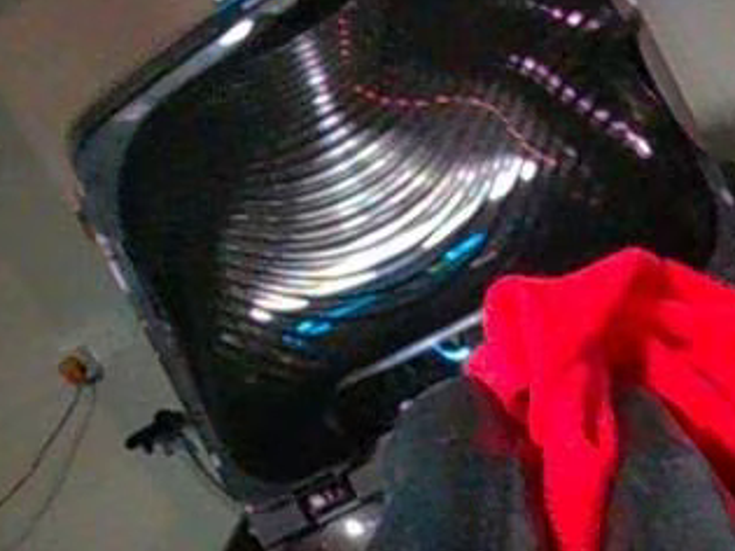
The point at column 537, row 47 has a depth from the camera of 67 cm.
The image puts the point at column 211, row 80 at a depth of 71 cm.
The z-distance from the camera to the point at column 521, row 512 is 7 cm.
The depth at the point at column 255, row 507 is 77 cm.
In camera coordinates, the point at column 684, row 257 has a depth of 68 cm.
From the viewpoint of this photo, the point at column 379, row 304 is 72 cm away.
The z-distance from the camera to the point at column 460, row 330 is 71 cm.
